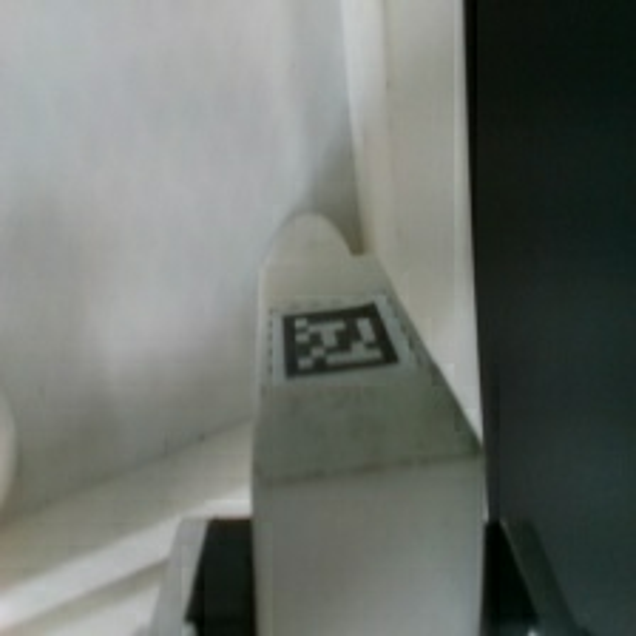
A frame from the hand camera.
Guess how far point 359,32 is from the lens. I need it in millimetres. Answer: 118 millimetres
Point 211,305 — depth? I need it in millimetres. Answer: 149 millimetres
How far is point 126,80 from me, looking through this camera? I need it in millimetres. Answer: 135 millimetres
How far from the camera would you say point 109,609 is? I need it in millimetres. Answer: 142 millimetres
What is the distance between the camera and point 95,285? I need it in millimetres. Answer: 144 millimetres
